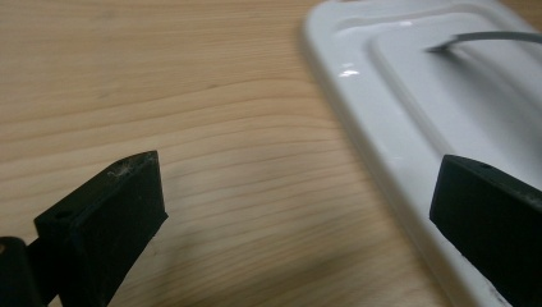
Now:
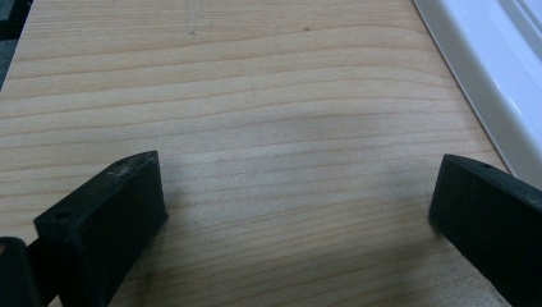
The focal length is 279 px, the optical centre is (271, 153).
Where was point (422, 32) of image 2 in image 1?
[312, 82]
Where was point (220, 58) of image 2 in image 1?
[132, 118]
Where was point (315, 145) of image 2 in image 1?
[223, 192]
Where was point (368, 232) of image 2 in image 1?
[272, 265]
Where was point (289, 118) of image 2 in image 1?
[199, 169]
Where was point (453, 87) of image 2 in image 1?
[338, 128]
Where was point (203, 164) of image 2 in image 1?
hidden
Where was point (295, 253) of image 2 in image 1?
[208, 296]
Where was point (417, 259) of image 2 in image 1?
[313, 282]
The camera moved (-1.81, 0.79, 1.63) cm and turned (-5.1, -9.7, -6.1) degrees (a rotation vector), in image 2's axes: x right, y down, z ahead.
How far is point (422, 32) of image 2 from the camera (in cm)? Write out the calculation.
In image 1: (312, 82)
Lens distortion: small
Without the rotation = (312, 82) rotated by (5.1, 9.7, 6.1) degrees = (373, 59)
Parallax in x = 373 - 422 = -49 px
Pixels from centre = 373 - 271 = 102 px
Depth = (focal length · move right - pixels from centre · move ahead) / parallax = (279 · (-1.81) - 102 · 1.63) / (-49) = (-504.99 - 166.26) / (-49) = -671.25 / (-49) = 13.7 cm
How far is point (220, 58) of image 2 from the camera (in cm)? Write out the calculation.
In image 1: (132, 118)
Lens distortion: small
Without the rotation = (132, 118) rotated by (5.1, 9.7, 6.1) degrees = (190, 84)
Parallax in x = 190 - 220 = -30 px
Pixels from centre = 190 - 271 = -81 px
Depth = (focal length · move right - pixels from centre · move ahead) / parallax = (279 · (-1.81) - (-81) · 1.63) / (-30) = (-504.99 - (-132.03)) / (-30) = -372.96 / (-30) = 12.4 cm
